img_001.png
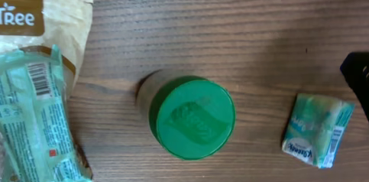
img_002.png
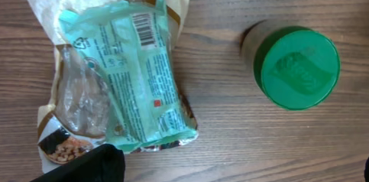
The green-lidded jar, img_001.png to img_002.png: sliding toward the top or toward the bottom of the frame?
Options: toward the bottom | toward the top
toward the top
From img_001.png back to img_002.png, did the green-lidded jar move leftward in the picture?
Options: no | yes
no
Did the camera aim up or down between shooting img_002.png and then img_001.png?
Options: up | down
up
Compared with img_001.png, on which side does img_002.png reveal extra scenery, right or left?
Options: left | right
left
